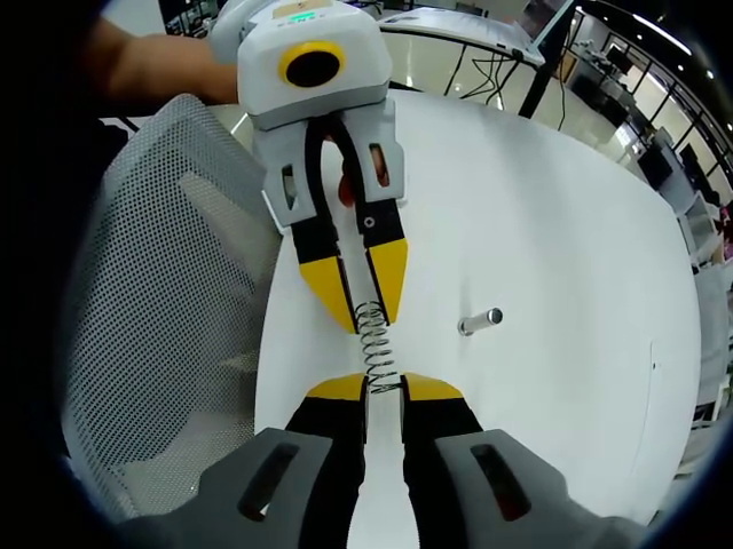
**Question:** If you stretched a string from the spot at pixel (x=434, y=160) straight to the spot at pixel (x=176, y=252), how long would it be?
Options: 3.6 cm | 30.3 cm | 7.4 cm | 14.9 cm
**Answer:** 30.3 cm

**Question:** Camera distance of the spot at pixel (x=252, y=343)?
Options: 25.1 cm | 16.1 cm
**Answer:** 25.1 cm

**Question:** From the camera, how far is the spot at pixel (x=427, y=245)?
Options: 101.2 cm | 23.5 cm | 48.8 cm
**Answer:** 23.5 cm

